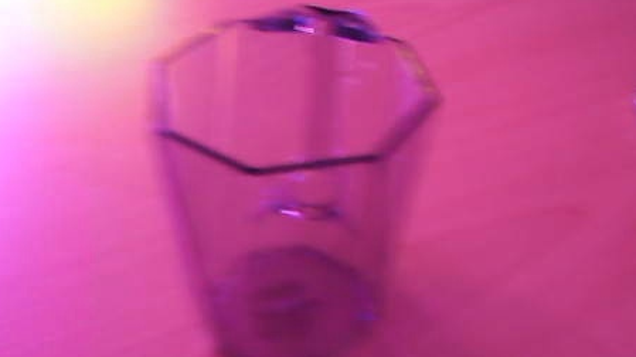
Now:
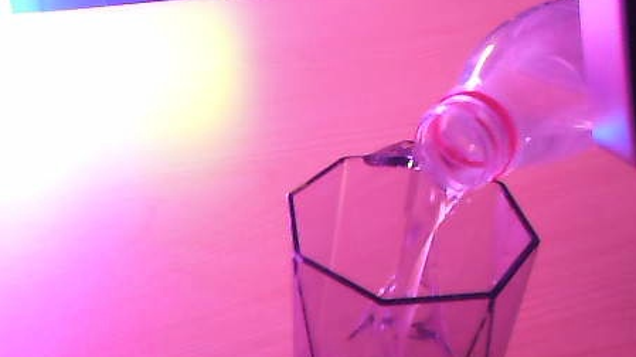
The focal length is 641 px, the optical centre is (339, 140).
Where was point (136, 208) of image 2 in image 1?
[21, 101]
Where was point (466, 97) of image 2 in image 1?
moved
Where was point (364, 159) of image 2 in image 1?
[253, 24]
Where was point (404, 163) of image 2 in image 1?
[295, 26]
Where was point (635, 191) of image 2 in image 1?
[553, 64]
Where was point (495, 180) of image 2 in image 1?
[388, 37]
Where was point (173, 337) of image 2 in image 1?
[62, 233]
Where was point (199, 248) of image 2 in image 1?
[92, 140]
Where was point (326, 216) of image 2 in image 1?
[207, 90]
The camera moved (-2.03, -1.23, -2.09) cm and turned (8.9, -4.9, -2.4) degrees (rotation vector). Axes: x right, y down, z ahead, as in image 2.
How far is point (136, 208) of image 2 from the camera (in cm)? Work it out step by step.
In image 1: (21, 101)
Lens distortion: small
With the camera's turn undone = (21, 101) rotated by (-8.9, 4.9, 2.4) degrees = (86, 189)
Disparity in x = 86 - 136 = -50 px
Pixels from centre = 86 - 339 = -253 px
Depth = (focal length × move right - pixels from centre × move ahead) / disparity = (641 × (-2.03) - (-253) × (-2.09)) / (-50) = (-1301.23 - 528.77) / (-50) = -1830 / (-50) = 36.6 cm
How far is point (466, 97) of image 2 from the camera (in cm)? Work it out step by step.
In image 1: it moved, so can't triangulate
Depth ≈ 21.7 cm
